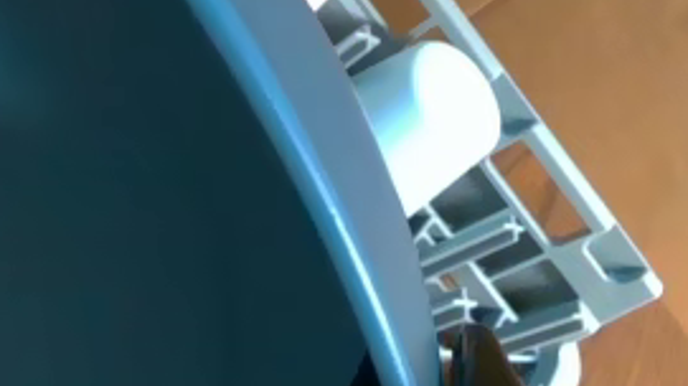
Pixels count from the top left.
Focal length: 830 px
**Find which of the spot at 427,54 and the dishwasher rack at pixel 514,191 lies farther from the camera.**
Of the spot at 427,54 and the dishwasher rack at pixel 514,191, the one with the larger depth is the dishwasher rack at pixel 514,191.

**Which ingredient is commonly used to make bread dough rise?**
Yeast

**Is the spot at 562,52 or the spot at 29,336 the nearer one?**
Weighing the spot at 562,52 against the spot at 29,336 for camera distance, the nearer is the spot at 29,336.

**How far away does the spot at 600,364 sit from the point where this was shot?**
The camera depth at the spot at 600,364 is 53.2 cm.

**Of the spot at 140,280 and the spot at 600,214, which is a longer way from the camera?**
Of the spot at 140,280 and the spot at 600,214, the one with the larger depth is the spot at 600,214.

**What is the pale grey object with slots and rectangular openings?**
It is a rack, which looks like a dish rack.

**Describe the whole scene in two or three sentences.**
A large dark teal object with a curved, shiny blue-grey rim fills the left side of the view. Beside it is a pale grey rack with slots and openings, with a smooth white rounded item resting in it. The rack sits on a brown surface.

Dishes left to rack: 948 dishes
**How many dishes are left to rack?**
There are 948 dishes left to rack.

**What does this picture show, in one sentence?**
It shows a close-up of a dark, curved-edged object in front of a light grey slotted rack on a brown surface.

